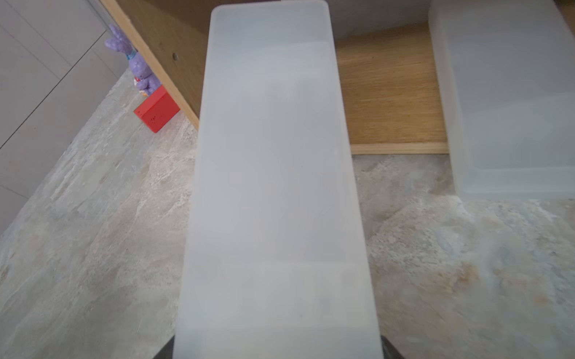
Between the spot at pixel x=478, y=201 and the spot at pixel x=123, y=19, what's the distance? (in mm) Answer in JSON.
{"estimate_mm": 268}
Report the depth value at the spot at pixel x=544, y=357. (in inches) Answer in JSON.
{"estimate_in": 5.0}
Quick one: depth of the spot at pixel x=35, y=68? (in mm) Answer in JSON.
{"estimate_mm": 474}
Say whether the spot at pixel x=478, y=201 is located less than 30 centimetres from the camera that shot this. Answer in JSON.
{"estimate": true}
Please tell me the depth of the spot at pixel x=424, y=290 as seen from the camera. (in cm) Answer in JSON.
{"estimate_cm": 15.8}
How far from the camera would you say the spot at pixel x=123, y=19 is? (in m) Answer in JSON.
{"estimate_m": 0.165}
